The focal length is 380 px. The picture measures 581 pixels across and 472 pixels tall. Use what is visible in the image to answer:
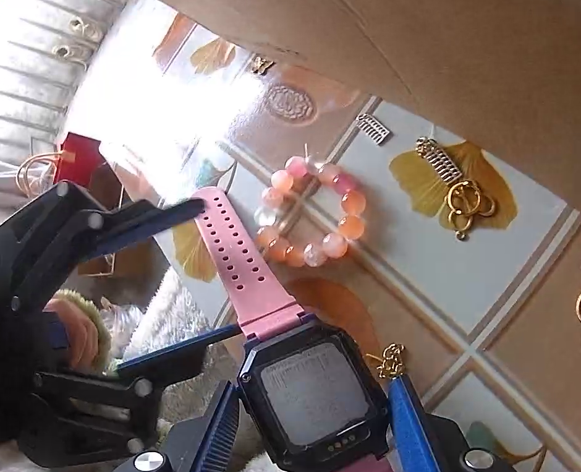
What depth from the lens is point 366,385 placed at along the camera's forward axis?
0.369 ft

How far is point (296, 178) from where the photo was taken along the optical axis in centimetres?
17.2

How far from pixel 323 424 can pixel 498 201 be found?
9.7 cm

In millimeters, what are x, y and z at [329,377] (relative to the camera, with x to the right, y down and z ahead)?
(12, 44, 114)

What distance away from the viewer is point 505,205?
11.9cm

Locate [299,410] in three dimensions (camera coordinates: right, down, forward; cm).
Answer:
(0.2, 5.3, 10.8)

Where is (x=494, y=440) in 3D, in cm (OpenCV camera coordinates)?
(7.1, 6.8, 10.3)

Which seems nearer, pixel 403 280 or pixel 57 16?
pixel 403 280

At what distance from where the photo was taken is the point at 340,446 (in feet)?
0.341

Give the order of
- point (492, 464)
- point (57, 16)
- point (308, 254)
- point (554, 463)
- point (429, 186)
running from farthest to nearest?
point (57, 16) → point (308, 254) → point (429, 186) → point (554, 463) → point (492, 464)

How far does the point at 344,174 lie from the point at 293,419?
0.331 feet

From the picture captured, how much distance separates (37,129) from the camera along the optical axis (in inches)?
78.73

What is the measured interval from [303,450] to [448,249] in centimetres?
8.6

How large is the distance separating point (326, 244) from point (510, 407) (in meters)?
0.096

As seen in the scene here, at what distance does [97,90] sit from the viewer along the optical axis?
178.3cm

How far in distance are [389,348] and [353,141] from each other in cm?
8.9

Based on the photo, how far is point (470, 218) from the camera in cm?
12.6

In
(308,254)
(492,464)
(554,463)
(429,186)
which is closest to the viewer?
(492,464)

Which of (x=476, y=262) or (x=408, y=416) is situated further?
(x=476, y=262)

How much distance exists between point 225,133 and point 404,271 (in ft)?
0.441

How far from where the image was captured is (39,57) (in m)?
1.783

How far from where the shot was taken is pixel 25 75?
5.818 ft

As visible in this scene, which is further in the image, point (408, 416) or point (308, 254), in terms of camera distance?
point (308, 254)
